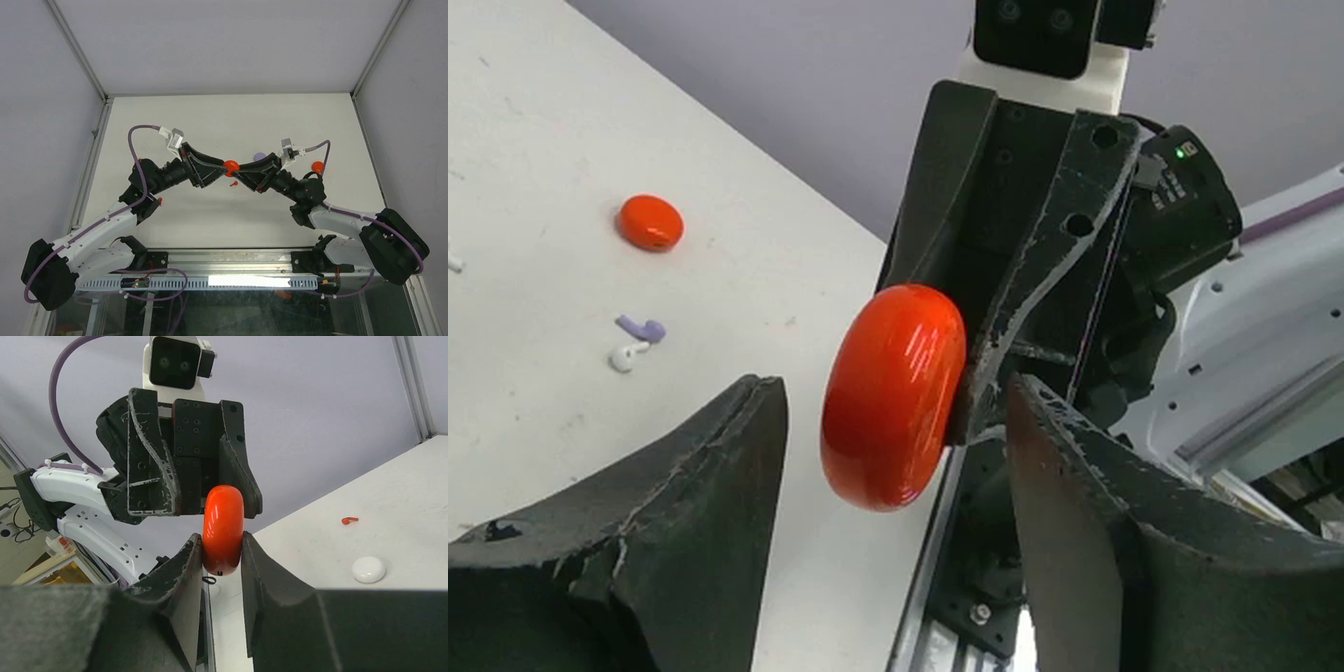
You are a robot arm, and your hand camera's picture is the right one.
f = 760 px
the case @ (894, 398) span - 4.7 centimeters
the pale purple earbud @ (642, 329) camera range - 51.3 centimeters
estimated 3D distance, the case @ (894, 398) to the pale purple earbud @ (642, 329) - 40.6 centimeters
